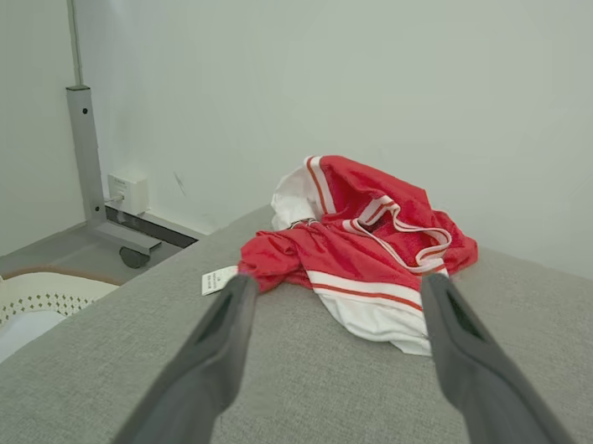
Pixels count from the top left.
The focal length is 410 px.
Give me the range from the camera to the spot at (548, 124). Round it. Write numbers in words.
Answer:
Sixty-three centimetres
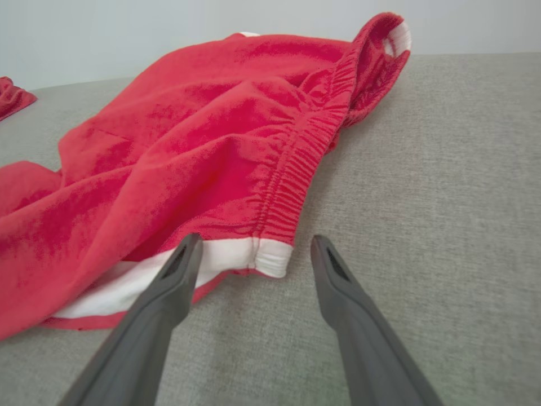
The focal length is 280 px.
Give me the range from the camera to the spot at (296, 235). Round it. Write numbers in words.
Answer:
Fifteen centimetres
